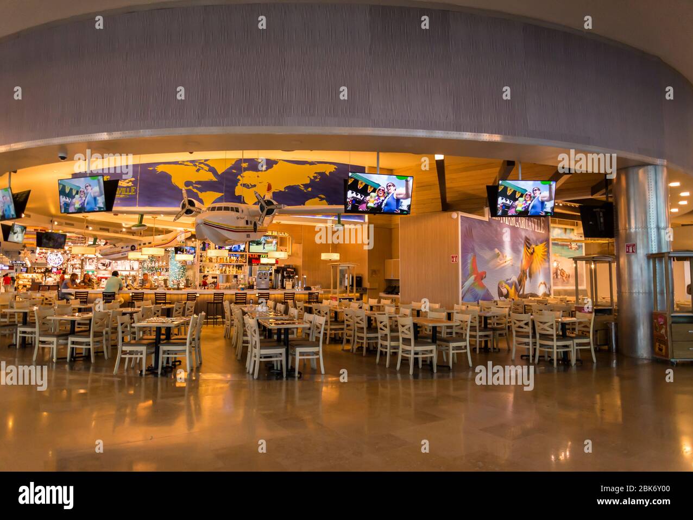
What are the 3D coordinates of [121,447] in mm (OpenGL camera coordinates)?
(-1762, -1467, -3360)

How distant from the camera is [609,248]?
11850mm

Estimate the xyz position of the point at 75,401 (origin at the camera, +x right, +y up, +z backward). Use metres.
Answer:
(-2.93, -1.53, -4.63)

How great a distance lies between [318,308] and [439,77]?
5.24m

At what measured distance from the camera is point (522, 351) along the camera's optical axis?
8236 millimetres

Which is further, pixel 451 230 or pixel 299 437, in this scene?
pixel 451 230

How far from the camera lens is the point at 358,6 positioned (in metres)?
5.88

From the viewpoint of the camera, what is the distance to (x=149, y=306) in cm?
878

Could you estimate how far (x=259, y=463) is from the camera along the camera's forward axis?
10.1 feet

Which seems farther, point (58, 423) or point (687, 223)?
point (687, 223)

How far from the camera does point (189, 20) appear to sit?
5930 millimetres

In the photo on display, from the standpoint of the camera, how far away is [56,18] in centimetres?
618

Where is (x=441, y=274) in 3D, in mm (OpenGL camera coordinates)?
(2478, -369, -11271)

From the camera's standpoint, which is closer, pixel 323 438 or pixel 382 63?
pixel 323 438

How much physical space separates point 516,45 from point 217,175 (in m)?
8.94

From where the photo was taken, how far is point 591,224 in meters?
7.89

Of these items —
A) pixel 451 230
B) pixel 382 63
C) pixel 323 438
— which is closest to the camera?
pixel 323 438

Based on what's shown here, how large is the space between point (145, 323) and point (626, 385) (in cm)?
641

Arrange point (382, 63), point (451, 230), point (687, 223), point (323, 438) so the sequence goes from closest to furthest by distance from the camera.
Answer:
point (323, 438) < point (382, 63) < point (451, 230) < point (687, 223)

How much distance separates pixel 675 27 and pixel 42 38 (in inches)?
368

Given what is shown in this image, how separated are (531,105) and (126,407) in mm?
6411

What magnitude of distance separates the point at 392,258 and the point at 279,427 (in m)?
13.4

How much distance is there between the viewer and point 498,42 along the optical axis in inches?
242
